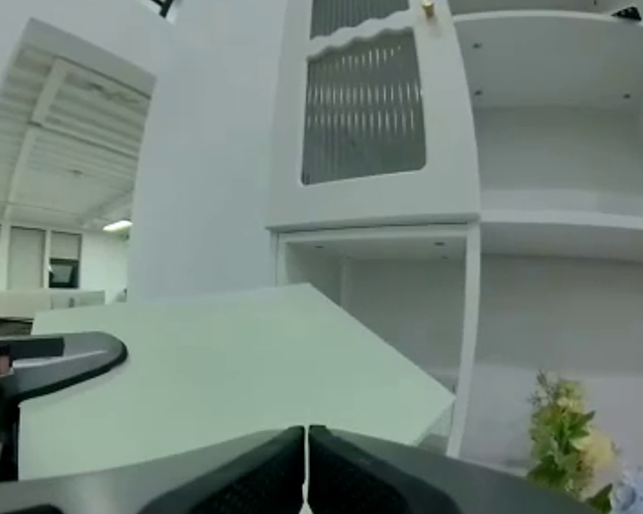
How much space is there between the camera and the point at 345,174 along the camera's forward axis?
36.5 cm

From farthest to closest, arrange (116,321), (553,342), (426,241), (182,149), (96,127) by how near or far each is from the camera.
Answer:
1. (96,127)
2. (182,149)
3. (553,342)
4. (426,241)
5. (116,321)

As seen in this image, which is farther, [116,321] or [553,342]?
[553,342]

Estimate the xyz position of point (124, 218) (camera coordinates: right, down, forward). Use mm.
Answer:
(-3033, -672, 3699)

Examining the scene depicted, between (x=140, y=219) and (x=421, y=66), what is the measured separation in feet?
4.118

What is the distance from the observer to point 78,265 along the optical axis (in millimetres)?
3923

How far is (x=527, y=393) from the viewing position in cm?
40.9

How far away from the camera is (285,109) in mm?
424

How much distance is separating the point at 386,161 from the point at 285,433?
0.325m

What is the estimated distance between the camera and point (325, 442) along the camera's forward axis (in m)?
0.087

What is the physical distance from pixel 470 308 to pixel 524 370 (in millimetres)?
297

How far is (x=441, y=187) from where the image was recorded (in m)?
0.300

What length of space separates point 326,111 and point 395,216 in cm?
19.9

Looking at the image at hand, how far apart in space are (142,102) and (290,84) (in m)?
1.864

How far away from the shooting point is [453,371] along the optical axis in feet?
1.543

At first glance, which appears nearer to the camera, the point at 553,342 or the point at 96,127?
the point at 553,342

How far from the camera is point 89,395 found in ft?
0.391

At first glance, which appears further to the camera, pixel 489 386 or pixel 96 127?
pixel 96 127

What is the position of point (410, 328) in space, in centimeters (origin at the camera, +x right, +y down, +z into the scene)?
(17.9, 14.1, 52.5)

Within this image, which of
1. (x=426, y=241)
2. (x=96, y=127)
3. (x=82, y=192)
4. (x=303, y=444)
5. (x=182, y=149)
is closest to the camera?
(x=303, y=444)

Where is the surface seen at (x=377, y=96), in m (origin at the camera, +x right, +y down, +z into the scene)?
(0.078, -0.223, 0.356)

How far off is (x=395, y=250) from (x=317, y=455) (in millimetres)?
380

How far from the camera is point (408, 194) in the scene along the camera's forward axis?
0.317 metres
